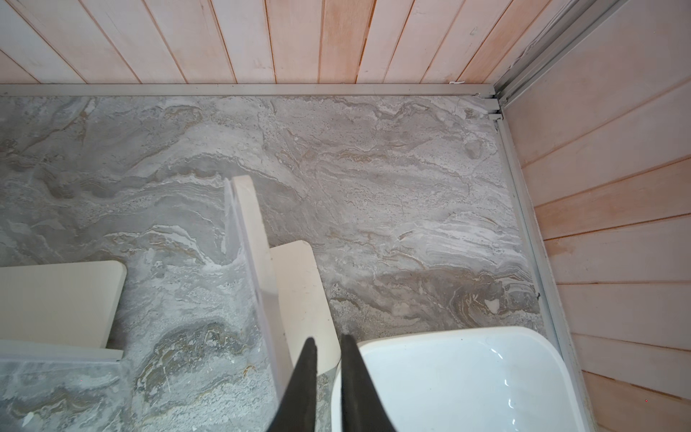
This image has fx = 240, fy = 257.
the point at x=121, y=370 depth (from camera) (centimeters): 27.2
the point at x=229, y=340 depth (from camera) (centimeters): 29.0
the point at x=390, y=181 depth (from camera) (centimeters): 36.1
